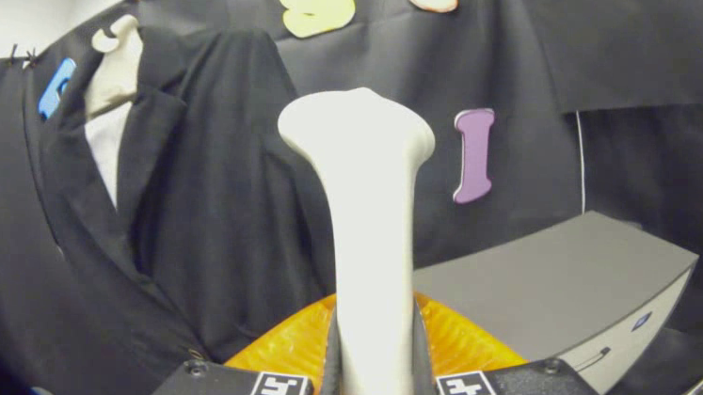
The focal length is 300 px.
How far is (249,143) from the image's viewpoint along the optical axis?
0.29 meters

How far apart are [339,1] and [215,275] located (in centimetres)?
79.9

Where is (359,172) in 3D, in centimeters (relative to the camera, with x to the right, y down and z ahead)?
(0.3, -1.3, 13.4)

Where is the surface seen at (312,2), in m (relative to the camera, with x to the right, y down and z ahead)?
(-0.122, -0.603, 0.657)

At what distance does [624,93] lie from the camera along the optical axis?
1.505 feet

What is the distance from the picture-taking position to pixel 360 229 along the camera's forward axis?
0.13 meters

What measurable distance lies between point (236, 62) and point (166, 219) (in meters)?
0.21

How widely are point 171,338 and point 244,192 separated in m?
0.24

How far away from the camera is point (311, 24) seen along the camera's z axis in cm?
67.5

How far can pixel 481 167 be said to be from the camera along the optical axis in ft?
2.66

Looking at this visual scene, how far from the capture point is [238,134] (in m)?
0.29

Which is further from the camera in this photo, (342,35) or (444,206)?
(444,206)

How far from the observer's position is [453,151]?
2.610 feet

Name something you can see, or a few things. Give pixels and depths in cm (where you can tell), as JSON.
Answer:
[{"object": "cream-white garment steamer", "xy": [367, 209], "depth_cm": 13.0}, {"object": "pale mannequin bust", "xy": [116, 68]}, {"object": "grey cabinet", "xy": [569, 284], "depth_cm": 34.7}, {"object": "dark suit jacket", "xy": [193, 209], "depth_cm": 28.8}]

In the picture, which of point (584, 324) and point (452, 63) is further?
point (452, 63)

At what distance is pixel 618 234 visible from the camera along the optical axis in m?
0.40

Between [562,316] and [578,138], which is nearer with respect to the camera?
[562,316]

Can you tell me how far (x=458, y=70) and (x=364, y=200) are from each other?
764 mm
